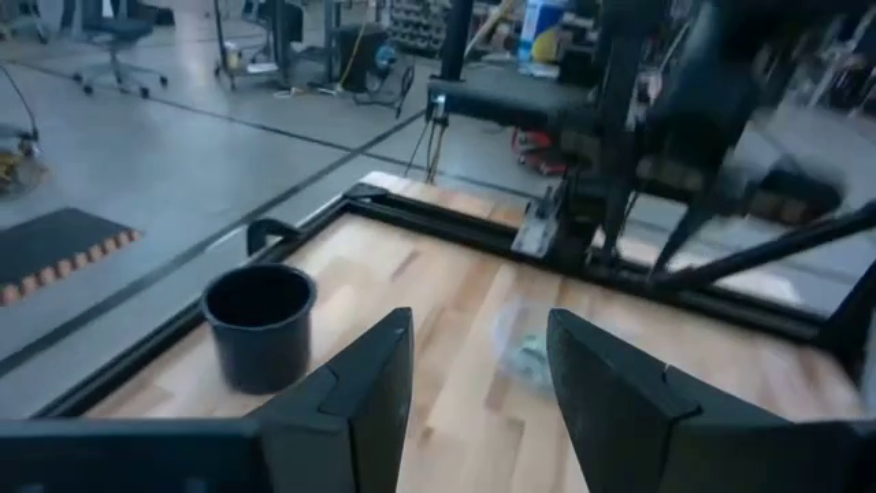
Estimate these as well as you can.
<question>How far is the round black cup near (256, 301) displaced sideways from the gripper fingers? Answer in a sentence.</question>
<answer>The left/right displacement of the round black cup near (256, 301) relative to the tool tip is 20.4 cm left.</answer>
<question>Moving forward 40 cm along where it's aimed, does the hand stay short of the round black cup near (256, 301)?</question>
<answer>No.</answer>
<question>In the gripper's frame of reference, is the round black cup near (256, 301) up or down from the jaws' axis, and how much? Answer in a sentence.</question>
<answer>The up/down move of the end effector in its own frame that lines it up with the round black cup near (256, 301) is 15.1 cm down.</answer>
